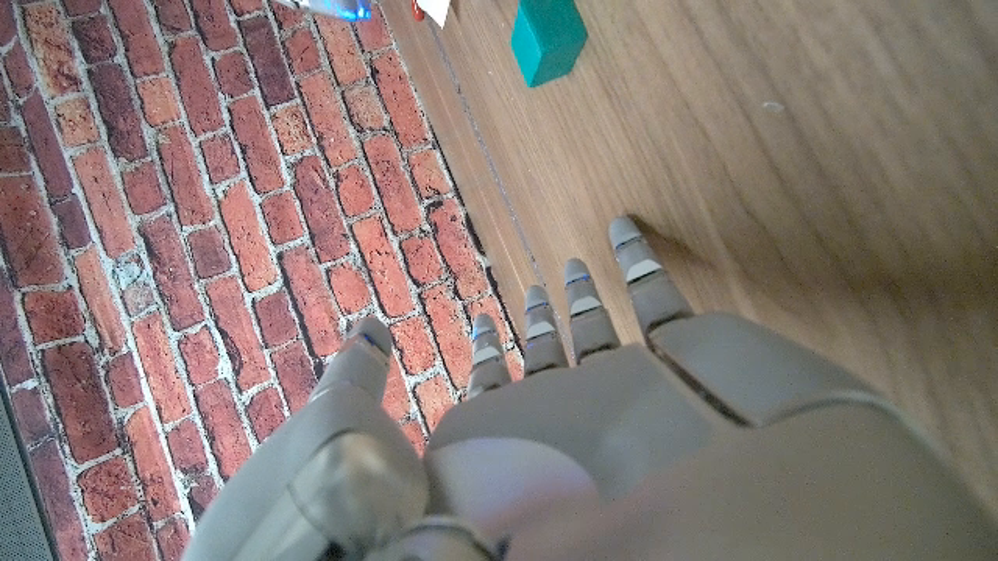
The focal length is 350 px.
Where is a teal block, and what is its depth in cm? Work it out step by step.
Pixel: (549, 28)
Endpoints: (512, 43), (583, 43)
Size in the image = 583 − 512 = 71 px
True size ≈ 3.6 cm
Depth = focal length × true size / size in the image = 350 × 3.6 / 71 = 17.7 cm
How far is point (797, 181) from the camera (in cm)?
10.4
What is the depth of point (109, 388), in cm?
59.6
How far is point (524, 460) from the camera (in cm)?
6.1
